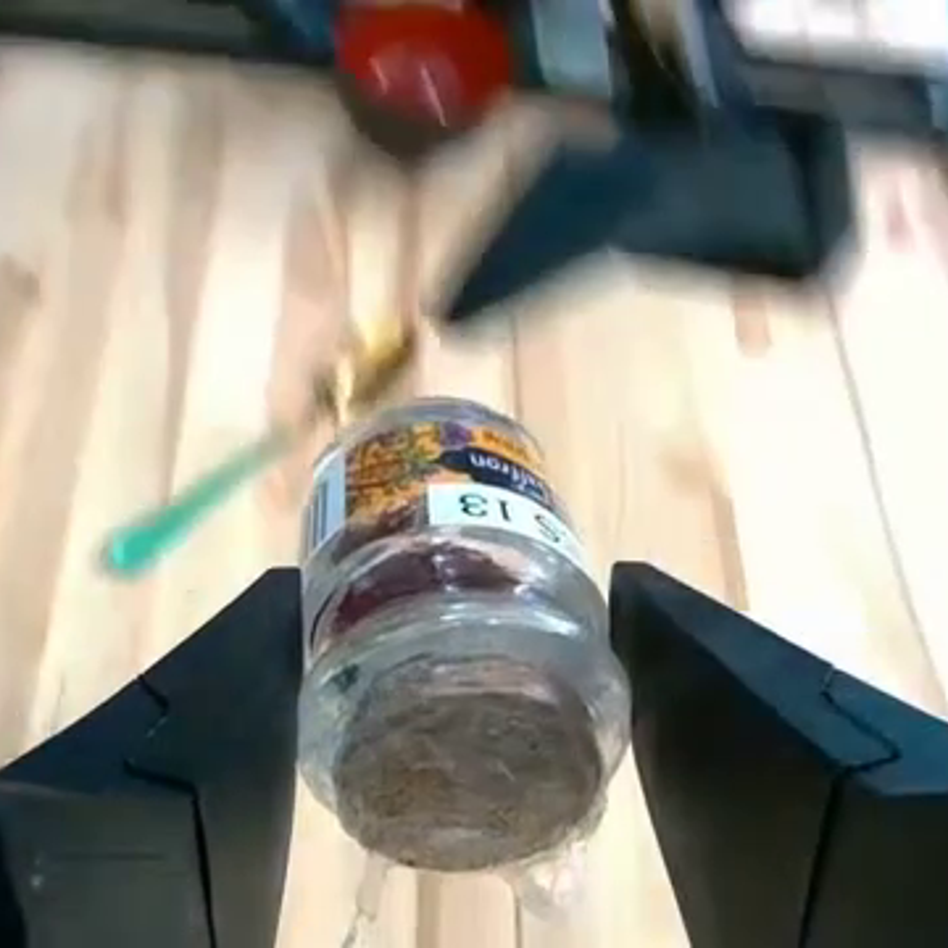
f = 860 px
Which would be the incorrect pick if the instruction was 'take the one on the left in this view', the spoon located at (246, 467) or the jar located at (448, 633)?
the jar
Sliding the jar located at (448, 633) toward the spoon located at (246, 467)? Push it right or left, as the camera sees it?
left
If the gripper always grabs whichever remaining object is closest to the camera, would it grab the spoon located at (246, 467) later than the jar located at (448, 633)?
yes
